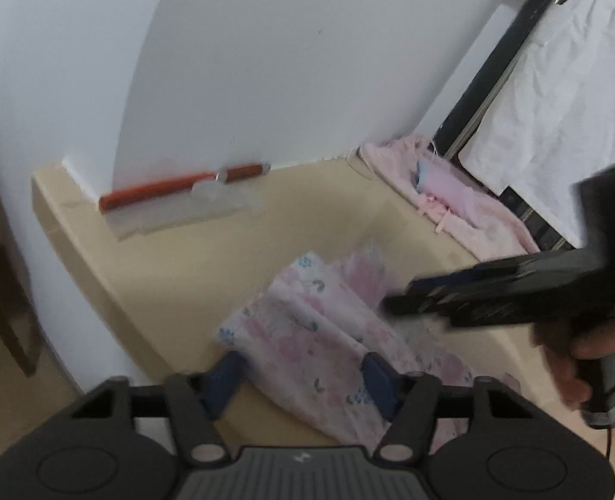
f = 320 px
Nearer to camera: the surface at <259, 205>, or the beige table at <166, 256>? beige table at <166, 256>
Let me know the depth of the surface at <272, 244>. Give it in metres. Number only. 0.257
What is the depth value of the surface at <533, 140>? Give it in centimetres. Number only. 58.3
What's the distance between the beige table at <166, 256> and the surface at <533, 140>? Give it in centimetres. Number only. 77.7
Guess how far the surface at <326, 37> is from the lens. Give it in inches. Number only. 9.9
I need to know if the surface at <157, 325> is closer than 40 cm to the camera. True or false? true
